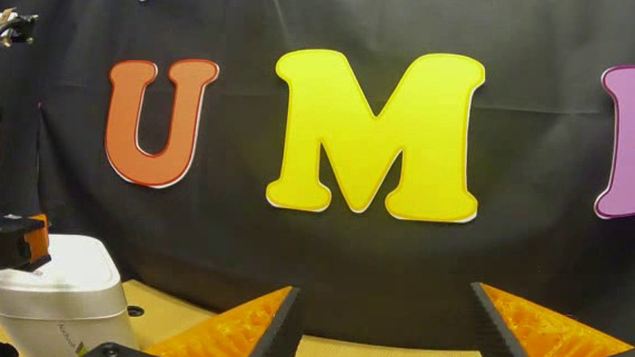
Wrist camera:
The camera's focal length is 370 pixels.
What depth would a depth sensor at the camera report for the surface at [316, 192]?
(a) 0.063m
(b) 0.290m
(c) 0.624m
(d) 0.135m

c

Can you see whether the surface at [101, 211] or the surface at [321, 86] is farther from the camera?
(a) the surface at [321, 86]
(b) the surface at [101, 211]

b

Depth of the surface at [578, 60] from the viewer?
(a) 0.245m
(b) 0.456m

b

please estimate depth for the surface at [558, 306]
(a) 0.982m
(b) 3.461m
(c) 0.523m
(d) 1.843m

c

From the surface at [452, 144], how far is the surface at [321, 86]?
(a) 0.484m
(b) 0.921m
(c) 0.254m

c

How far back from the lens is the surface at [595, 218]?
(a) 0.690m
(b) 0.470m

b

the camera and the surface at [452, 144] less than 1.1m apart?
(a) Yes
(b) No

a

